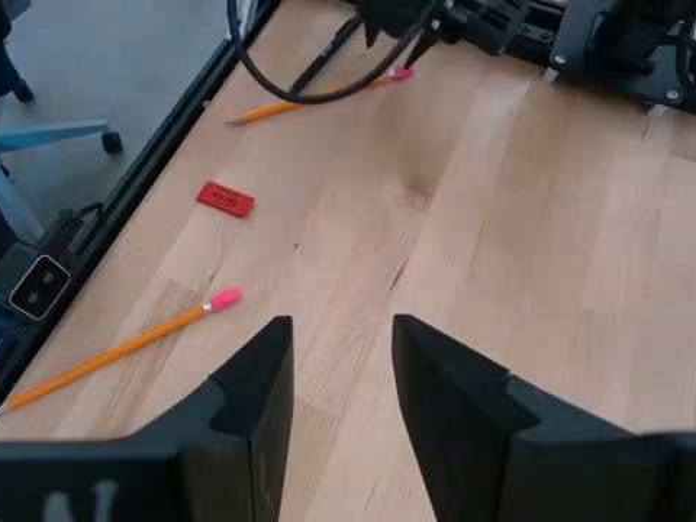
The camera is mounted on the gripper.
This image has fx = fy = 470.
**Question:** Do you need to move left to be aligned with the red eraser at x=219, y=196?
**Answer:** Yes.

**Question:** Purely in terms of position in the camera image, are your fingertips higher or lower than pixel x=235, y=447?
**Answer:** Higher.

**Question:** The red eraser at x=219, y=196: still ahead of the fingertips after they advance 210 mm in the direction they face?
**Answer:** Yes.

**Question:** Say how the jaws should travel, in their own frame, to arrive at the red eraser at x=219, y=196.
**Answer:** 86 mm to the left / 40 mm down / 316 mm forward.

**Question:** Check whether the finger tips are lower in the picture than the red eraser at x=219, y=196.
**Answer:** Yes.

